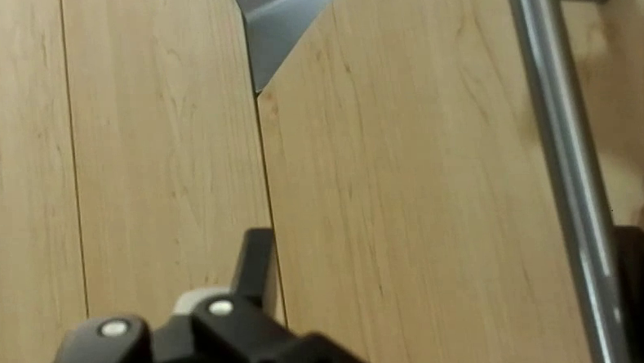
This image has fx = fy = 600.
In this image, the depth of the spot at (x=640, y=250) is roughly 5.6 inches.
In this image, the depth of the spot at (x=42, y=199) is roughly 26.3 inches.
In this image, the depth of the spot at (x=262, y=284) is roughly 5.0 inches.
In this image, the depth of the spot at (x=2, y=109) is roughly 28.8 inches.
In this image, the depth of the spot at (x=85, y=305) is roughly 23.9 inches.
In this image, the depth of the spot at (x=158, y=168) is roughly 21.8 inches.
